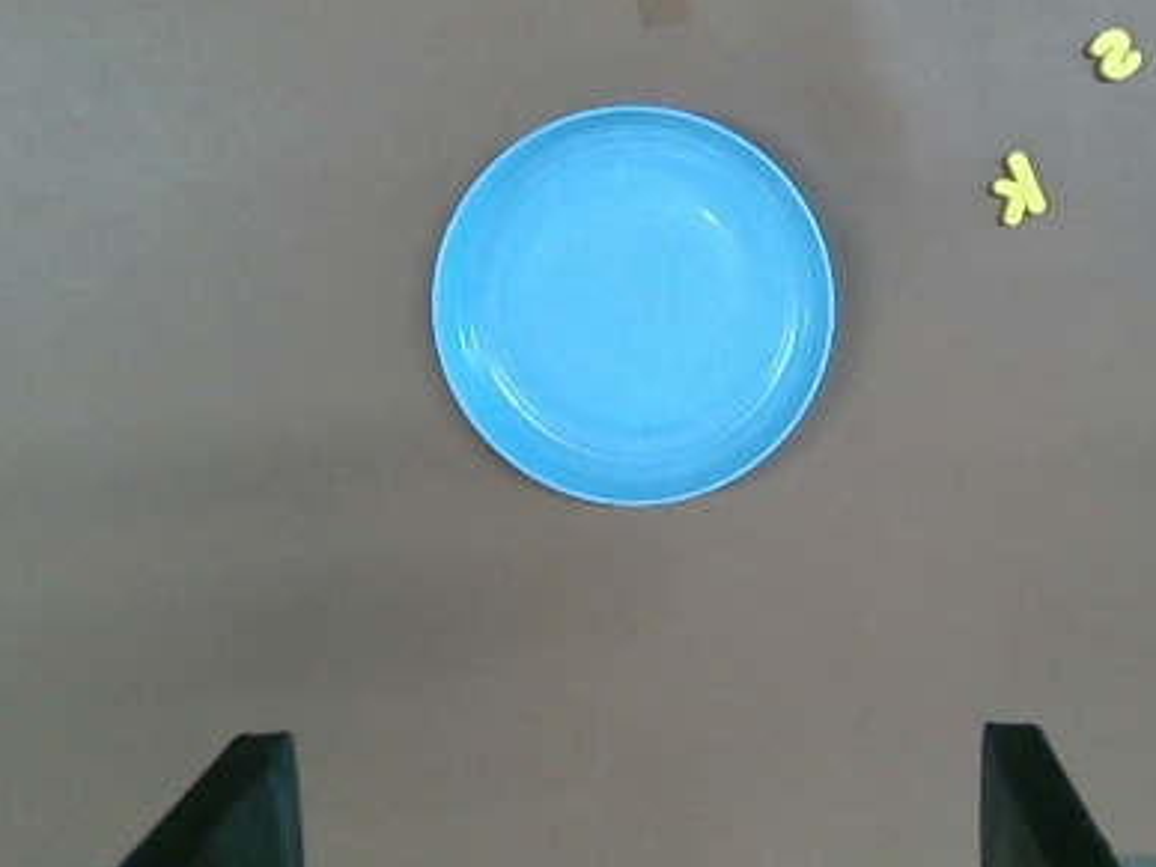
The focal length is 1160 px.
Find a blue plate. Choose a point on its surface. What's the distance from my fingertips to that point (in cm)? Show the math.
Where the fingertips would meet: pixel (646, 750), depth ≈ 16.4 cm
Blue plate: pixel (633, 293), depth ≈ 58.9 cm
Ahead = object depth - fingertip depth = 58.9 - 16.4 = 42.5 cm
Right of the fingertips ≈ -3.3 cm
Down from the fingertips ≈ -7.3 cm
Distance = sqrt(ahead^2 + right^2 + down^2) = sqrt(42.5^2 + (-3.3)^2 + (-7.3)^2) = 43.2 cm
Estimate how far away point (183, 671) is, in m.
0.61
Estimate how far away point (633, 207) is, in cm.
58.4
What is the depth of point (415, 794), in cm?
61.8
